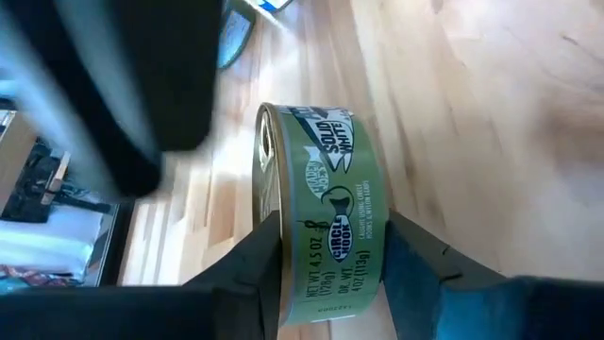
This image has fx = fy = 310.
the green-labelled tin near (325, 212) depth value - 86 millimetres
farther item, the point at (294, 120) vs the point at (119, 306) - The point at (294, 120)
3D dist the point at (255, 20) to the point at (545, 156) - 282 millimetres
